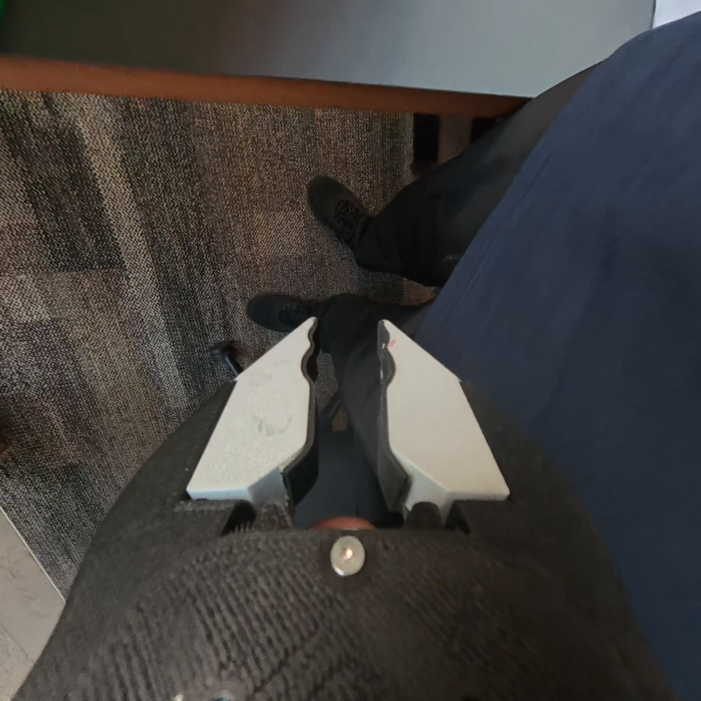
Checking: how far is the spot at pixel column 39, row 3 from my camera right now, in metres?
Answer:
The spot at pixel column 39, row 3 sits about 0.115 metres away.
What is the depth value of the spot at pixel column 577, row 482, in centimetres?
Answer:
11.2 centimetres, roughly.
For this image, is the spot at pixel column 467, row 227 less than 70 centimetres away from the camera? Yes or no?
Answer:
yes
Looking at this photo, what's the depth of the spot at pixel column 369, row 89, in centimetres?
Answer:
Approximately 16.4 centimetres.
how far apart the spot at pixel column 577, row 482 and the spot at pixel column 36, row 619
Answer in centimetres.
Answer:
About 159.2 centimetres.
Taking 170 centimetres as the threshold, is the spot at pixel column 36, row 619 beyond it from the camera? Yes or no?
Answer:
no
